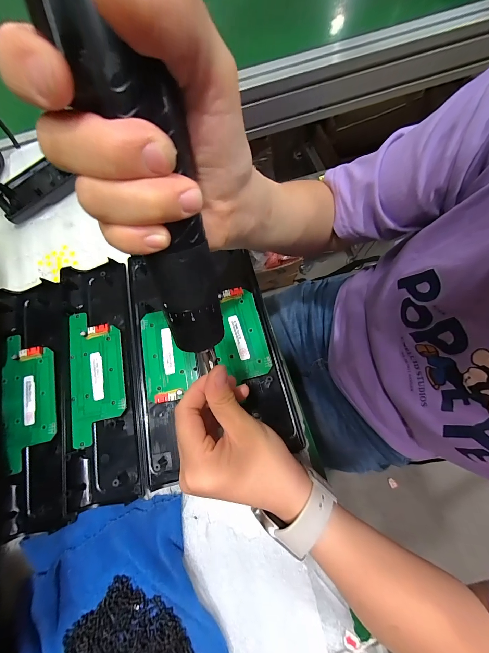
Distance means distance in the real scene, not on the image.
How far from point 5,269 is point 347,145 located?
1254mm

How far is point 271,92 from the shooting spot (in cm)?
41.9

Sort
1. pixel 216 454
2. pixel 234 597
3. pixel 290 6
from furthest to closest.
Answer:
1. pixel 290 6
2. pixel 234 597
3. pixel 216 454

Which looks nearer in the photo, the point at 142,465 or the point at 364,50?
the point at 142,465

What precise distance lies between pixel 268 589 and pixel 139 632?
111mm

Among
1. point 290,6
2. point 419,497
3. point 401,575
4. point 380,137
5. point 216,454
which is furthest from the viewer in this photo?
point 380,137

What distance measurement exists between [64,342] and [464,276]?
379 millimetres

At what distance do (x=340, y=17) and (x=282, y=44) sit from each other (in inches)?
5.43

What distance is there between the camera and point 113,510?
0.771ft

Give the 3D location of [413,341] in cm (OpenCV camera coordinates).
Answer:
(17.4, 1.6, 27.4)

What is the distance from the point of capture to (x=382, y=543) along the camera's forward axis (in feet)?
0.655

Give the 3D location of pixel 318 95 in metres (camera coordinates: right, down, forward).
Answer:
(0.118, -0.369, 0.444)

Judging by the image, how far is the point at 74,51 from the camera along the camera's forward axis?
0.086 m

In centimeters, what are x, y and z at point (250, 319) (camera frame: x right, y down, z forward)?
(0.6, -0.7, 28.4)

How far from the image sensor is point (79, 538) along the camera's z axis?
229 millimetres

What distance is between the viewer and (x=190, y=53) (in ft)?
0.299

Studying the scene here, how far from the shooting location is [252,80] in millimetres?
403

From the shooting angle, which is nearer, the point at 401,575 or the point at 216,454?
the point at 216,454

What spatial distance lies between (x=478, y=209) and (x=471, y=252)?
30 mm

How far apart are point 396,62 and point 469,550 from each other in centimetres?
119.7

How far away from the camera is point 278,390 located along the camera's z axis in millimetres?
267

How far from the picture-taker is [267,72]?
0.406m

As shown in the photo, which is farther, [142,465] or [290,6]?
[290,6]
